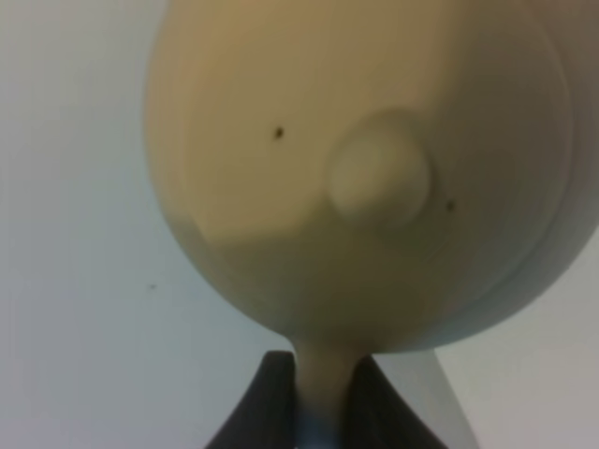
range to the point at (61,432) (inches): 10.2
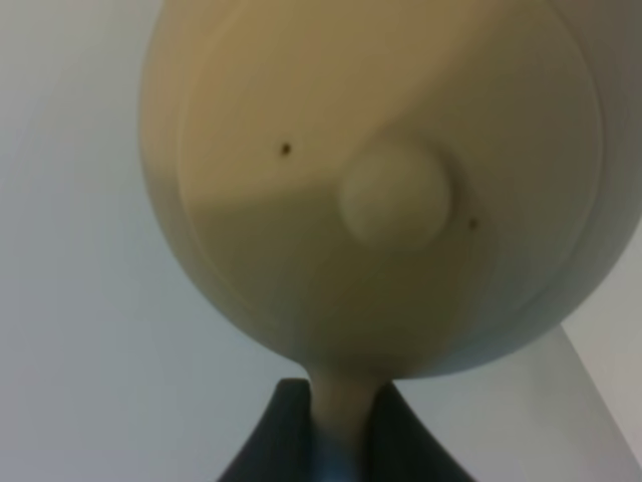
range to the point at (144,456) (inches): 10.8
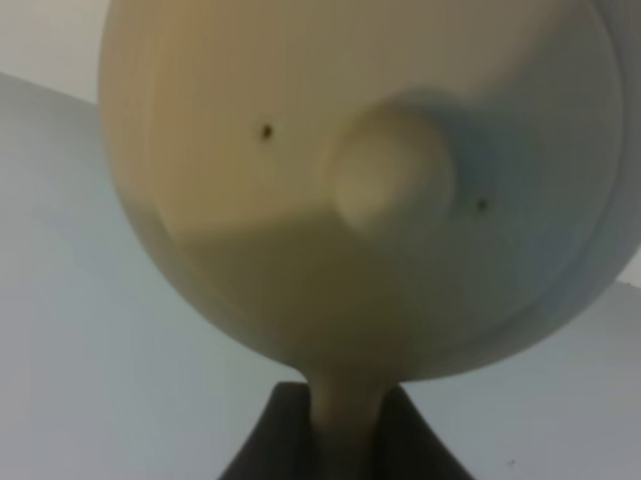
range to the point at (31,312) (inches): 16.3
